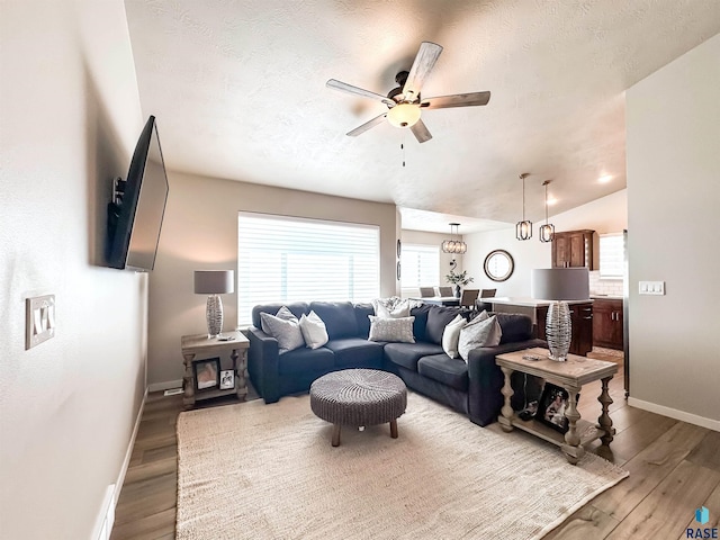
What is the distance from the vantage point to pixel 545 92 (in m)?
2.95

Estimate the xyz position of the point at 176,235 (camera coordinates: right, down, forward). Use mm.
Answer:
(-2171, -405, 3664)

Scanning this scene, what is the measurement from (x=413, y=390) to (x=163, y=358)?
2.87 meters

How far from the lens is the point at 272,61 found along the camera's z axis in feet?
7.63

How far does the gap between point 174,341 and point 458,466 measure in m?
3.25

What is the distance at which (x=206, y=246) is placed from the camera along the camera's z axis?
3828mm

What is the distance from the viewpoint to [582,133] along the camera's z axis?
3.69 m

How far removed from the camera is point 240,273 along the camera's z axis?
408cm

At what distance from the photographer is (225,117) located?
9.46 feet

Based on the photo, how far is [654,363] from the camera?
9.70ft

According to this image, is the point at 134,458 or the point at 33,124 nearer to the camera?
the point at 33,124

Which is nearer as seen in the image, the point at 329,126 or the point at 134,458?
the point at 134,458

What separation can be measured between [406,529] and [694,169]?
3637mm

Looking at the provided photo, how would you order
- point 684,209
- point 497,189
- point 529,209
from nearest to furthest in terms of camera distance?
point 684,209
point 497,189
point 529,209

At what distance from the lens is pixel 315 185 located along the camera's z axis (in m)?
4.34

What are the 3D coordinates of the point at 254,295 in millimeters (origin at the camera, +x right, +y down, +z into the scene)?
(-1419, 341, 4188)

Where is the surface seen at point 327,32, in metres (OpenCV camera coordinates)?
(-0.22, -1.64, 2.14)

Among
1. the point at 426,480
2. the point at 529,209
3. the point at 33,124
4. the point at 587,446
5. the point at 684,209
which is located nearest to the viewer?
the point at 33,124

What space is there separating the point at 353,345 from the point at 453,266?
650 centimetres

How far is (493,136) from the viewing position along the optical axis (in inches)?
140

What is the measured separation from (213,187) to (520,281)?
7.15 metres

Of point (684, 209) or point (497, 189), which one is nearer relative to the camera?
point (684, 209)

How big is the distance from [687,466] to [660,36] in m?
3.22
